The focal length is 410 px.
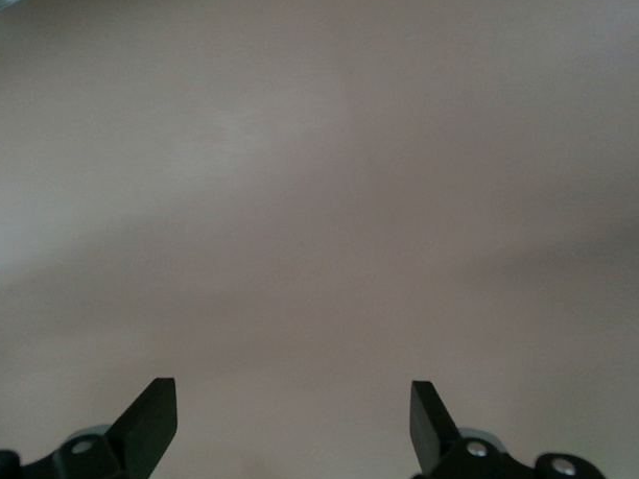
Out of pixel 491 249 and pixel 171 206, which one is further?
pixel 171 206

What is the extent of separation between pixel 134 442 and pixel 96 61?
0.617 m

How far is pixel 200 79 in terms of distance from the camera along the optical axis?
0.555 m

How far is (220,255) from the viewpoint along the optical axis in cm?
61.1

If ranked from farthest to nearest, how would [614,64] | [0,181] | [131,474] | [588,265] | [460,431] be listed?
[0,181], [460,431], [588,265], [614,64], [131,474]

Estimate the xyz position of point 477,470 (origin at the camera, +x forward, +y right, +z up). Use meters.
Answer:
(0.096, 0.038, -0.056)

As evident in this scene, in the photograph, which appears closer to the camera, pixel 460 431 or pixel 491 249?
pixel 491 249

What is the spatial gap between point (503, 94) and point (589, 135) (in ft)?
0.369

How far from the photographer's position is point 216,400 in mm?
676

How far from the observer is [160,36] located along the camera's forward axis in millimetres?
551

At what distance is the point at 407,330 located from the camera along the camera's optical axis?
580mm

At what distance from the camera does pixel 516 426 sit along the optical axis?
581mm

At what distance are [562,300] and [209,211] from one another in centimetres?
50.4

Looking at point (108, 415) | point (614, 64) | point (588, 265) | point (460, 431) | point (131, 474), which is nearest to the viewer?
point (131, 474)

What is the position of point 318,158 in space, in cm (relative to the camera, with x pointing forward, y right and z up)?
(54.8, -0.1, 11.0)

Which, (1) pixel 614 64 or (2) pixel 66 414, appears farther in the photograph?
(2) pixel 66 414

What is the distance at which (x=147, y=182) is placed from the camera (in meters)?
0.607

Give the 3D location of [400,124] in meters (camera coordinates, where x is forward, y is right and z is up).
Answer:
(0.517, 0.104, 0.147)

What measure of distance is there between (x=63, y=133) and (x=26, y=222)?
17.2cm

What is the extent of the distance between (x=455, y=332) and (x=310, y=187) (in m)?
0.289

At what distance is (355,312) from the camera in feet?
1.934

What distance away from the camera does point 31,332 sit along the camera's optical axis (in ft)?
2.361

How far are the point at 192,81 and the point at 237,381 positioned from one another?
0.462m
